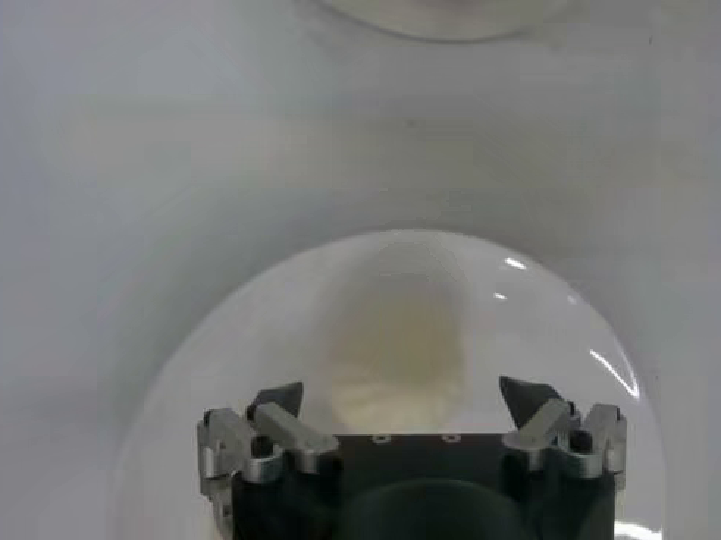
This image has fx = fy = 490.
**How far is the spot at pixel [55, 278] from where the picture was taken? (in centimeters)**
approx. 26.0 centimeters

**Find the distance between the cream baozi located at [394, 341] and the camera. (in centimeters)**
approx. 27.3 centimeters

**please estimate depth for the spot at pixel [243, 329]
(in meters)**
approx. 0.256 meters

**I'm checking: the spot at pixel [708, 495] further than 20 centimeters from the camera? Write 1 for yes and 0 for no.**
1

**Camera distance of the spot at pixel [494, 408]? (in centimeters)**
approx. 28.5 centimeters

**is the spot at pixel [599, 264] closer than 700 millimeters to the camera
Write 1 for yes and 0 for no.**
1

